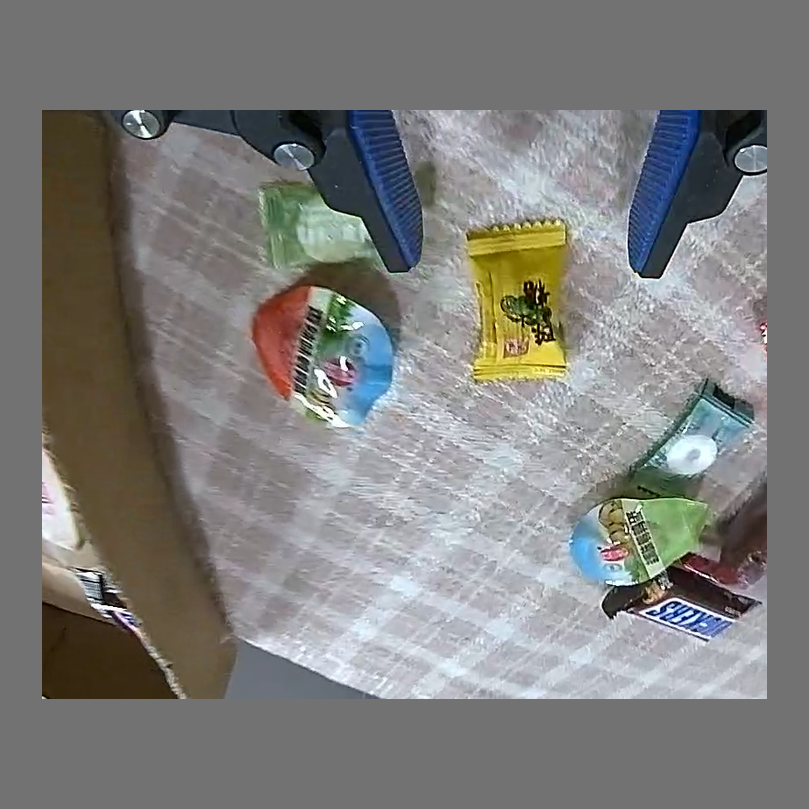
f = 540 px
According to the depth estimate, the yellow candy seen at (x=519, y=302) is 0.140 m from the camera.
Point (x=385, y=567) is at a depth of 0.206 m.
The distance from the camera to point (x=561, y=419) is 0.165 m.
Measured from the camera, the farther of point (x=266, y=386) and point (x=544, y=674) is point (x=544, y=674).
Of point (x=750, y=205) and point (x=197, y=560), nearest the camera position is point (x=750, y=205).
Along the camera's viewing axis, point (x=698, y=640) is 0.214 m out.
